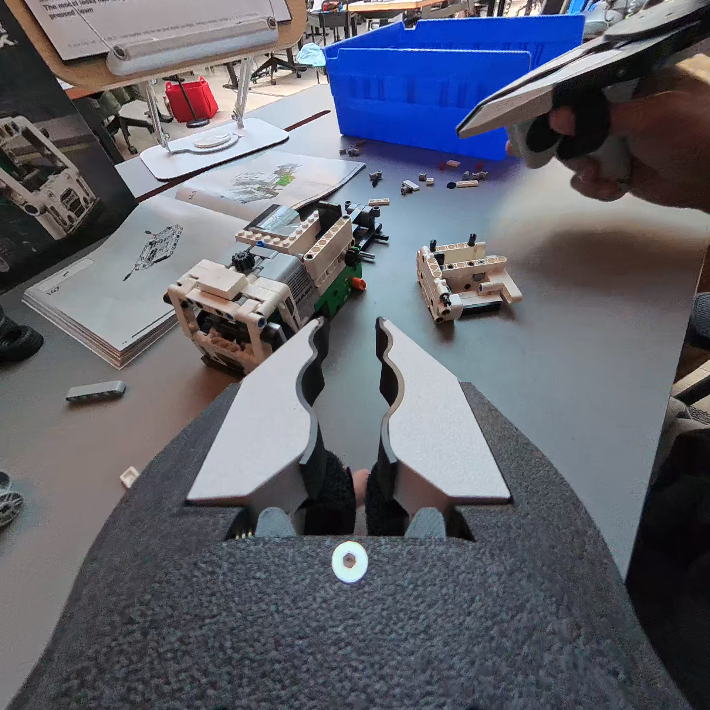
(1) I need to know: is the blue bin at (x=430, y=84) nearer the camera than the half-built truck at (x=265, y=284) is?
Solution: No.
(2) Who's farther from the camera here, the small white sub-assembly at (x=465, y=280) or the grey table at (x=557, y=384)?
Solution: The small white sub-assembly.
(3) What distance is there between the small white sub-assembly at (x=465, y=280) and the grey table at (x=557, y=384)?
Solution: 4.0 inches.
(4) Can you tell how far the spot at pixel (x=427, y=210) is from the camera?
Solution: 12.9 inches.
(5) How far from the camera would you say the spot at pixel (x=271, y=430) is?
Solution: 3.1 inches.
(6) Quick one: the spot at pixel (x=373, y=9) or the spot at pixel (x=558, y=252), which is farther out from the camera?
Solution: The spot at pixel (x=373, y=9).
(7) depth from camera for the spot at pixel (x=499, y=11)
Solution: 133.7 inches.
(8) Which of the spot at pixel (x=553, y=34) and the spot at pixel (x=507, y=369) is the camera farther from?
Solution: The spot at pixel (x=553, y=34).
